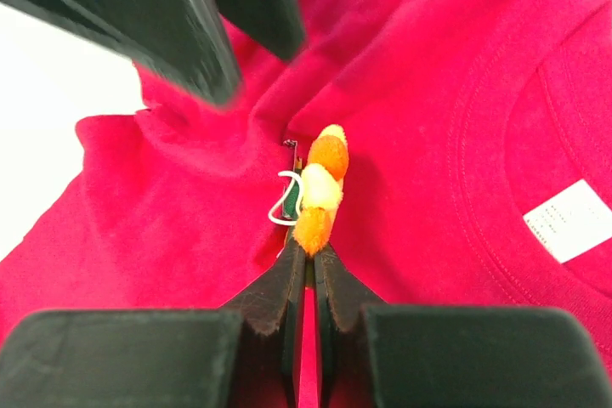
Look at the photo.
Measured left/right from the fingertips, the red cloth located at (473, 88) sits 76 millimeters right.
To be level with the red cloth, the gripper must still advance 69 millimeters.
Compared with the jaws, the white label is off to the right.
